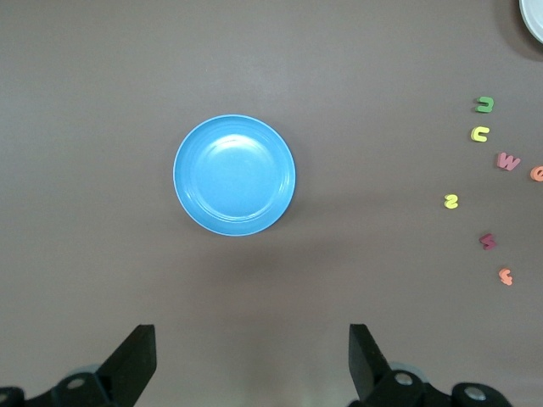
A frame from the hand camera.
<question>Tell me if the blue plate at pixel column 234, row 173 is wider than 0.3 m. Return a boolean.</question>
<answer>false</answer>
